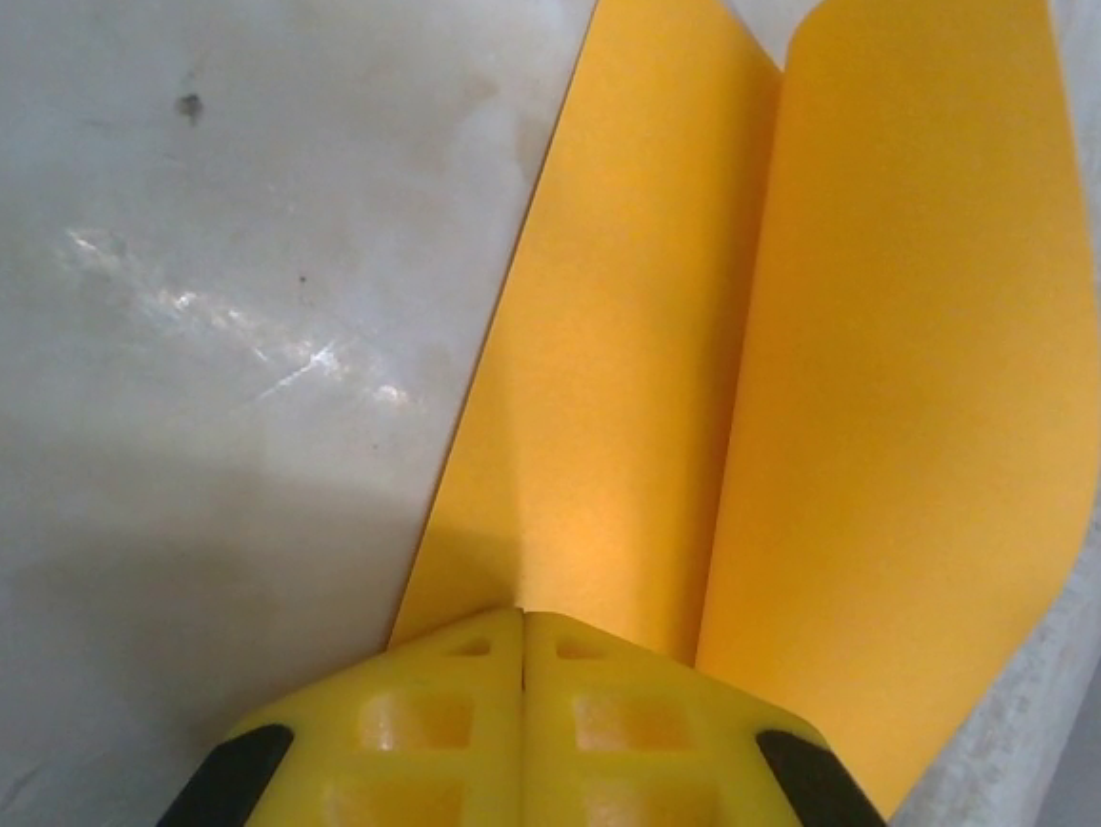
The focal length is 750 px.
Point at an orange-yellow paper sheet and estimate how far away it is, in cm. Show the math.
Position in the image: (903, 484)
Edges: (528, 221), (1100, 409)
Size in the image = sqrt((1100 - 528)^2 + (409 - 221)^2) = 602 px
Actual size ≈ 6.3 cm
Distance = focal length * actual size / size in the image = 750 * 6.3 / 602 = 7.8 cm
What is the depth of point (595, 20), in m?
0.078
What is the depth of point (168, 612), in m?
0.064
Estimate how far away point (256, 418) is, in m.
0.065
